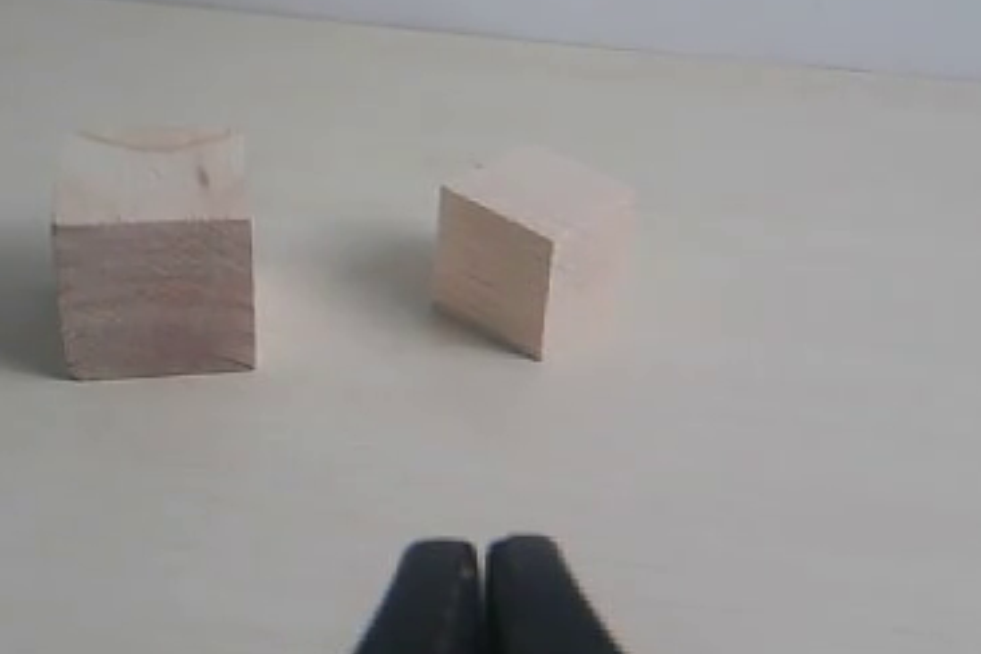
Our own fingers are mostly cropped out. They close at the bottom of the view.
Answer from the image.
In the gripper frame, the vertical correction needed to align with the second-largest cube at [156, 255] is 0.065 m down.
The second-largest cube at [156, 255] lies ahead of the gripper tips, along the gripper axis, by 0.282 m.
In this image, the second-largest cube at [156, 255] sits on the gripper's left.
